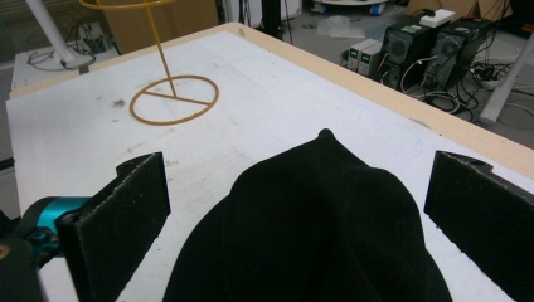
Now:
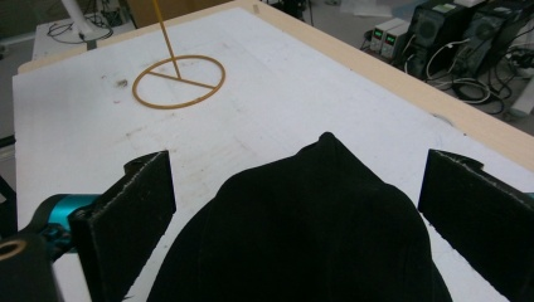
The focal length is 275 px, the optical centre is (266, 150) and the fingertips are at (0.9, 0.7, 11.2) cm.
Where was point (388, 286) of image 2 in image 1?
[389, 248]
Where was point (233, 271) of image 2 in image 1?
[257, 246]
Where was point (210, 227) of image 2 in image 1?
[230, 213]
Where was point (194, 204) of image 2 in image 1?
[200, 209]
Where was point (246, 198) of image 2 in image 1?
[261, 185]
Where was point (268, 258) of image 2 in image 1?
[289, 229]
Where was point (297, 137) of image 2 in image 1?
[291, 144]
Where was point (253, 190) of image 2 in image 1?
[268, 177]
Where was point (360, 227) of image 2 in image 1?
[362, 198]
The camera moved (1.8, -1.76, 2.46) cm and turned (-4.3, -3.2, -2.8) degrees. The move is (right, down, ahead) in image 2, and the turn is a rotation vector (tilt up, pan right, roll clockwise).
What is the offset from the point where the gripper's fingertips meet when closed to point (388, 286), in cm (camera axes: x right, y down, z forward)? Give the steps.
Match in image 1: (389, 248)
Lens distortion: small
Corrected for the turn = (389, 248) rotated by (4.3, 3.2, 2.8) degrees = (400, 234)
Parallax in y = 234 - 286 = -52 px
Pixels from centre = 234 - 150 = 84 px
Depth = (focal length × move down - pixels from centre × move ahead) / parallax = (275 × (-1.76) - 84 × 2.46) / (-52) = (-484 - 206.64) / (-52) = -690.64 / (-52) = 13.3 cm
Right of the camera = (x - centre x) × depth / focal length = (388 - 266) × 13.3 / 275 = 5.9 cm
Down from the camera = (y - centre y) × depth / focal length = (286 - 150) × 13.3 / 275 = 6.6 cm
From the fingertips = (right, down, depth) - fingertips = (5.9, 6.6, 13.3) - (0.9, 0.7, 11.2) = (5.0, 5.9, 2.1) cm
Would closing now pinch that exact spot? no
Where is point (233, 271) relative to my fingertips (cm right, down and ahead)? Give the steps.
Match in image 1: (257, 246)
Lens distortion: small
Corrected for the turn = (257, 246) rotated by (4.3, 3.2, 2.8) degrees = (268, 223)
Parallax in y = 223 - 271 = -48 px
Pixels from centre = 223 - 150 = 73 px
Depth = (focal length × move down - pixels from centre × move ahead) / parallax = (275 × (-1.76) - 73 × 2.46) / (-48) = (-484 - 179.58) / (-48) = -663.58 / (-48) = 13.8 cm
Right of the camera = (x - centre x) × depth / focal length = (233 - 266) × 13.8 / 275 = -1.7 cm
Down from the camera = (y - centre y) × depth / focal length = (271 - 150) × 13.8 / 275 = 6.1 cm
From the fingertips = (right, down, depth) - fingertips = (-1.7, 6.1, 13.8) - (0.9, 0.7, 11.2) = (-2.6, 5.4, 2.6) cm
Would closing now pinch that exact spot? no
